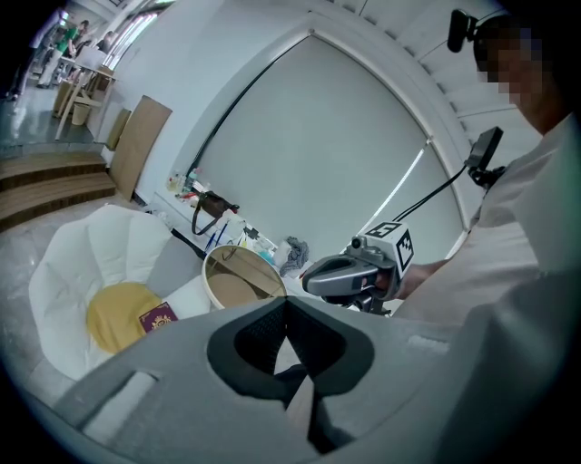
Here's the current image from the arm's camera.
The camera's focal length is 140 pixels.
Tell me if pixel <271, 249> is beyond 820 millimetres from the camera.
Yes

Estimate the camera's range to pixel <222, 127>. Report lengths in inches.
42.6 inches

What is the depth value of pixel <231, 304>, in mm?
854 millimetres

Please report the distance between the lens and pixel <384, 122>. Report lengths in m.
1.021 metres

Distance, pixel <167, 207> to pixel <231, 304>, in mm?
1042 millimetres

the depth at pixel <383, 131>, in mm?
1051 millimetres

